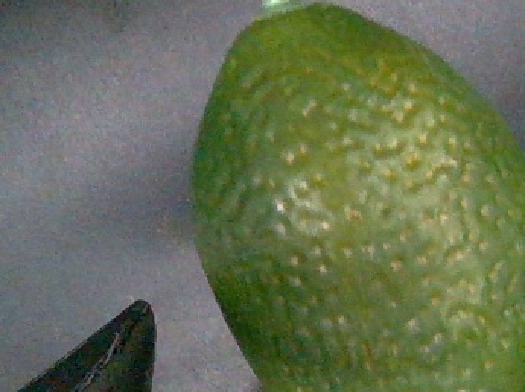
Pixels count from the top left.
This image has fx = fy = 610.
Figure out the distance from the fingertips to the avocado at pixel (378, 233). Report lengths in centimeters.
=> 2.8
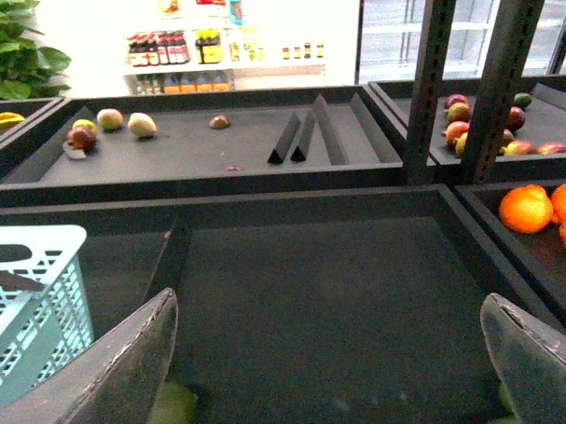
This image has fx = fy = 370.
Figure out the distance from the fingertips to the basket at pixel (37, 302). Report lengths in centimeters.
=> 39.8
